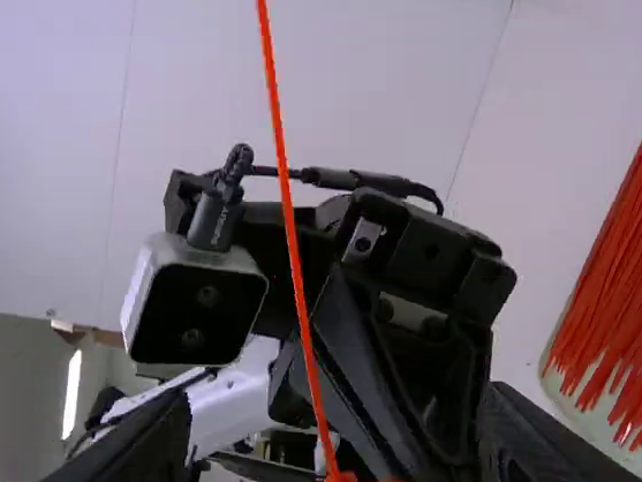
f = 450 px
Looking at this photo, what's the depth of the spot at pixel (629, 156)? Tell me briefly.
Answer:
Approximately 46.3 cm.
Which sits further from the lens, the spot at pixel (54, 403) or the spot at pixel (233, 122)? Tell me briefly.
Answer:
Probably the spot at pixel (54, 403).
What depth does the camera see the spot at pixel (143, 123) at? Tell me briefly.
Answer:
76.2 cm.
distance camera the spot at pixel (338, 370)
Answer in a sentence.
Answer:
It's roughly 15.4 cm from the lens.
what depth is the spot at pixel (403, 316) at
Answer in a sentence.
Answer:
I'd estimate 16.4 cm.
Does the spot at pixel (182, 144) sit beyond the 100 cm mark from the camera? Yes or no?
Answer:
no
